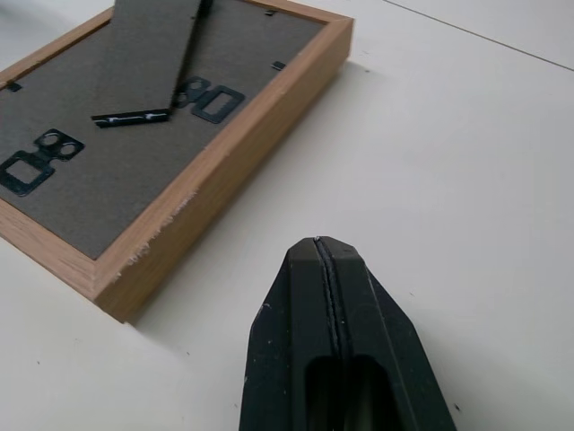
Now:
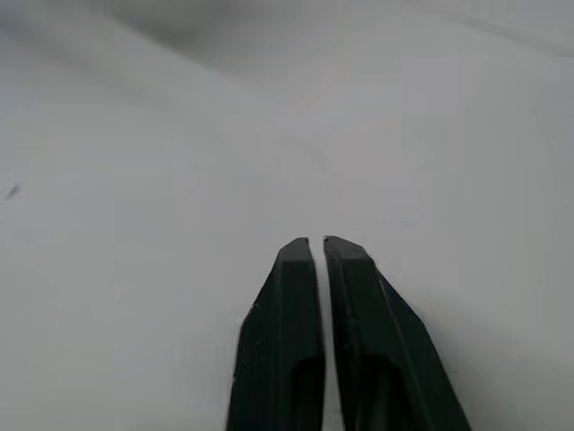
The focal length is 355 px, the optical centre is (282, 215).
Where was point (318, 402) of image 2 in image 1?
on the gripper
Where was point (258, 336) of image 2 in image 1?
on the gripper
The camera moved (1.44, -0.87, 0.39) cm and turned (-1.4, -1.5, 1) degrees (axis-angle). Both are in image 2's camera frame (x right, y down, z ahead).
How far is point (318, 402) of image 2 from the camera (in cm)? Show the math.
Same point in image 1: it moves with the camera, so can't triangulate
Estimated depth ~ 6.4 cm
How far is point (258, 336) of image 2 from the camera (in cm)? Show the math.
Same point in image 1: it moves with the camera, so can't triangulate
Estimated depth ~ 6.4 cm
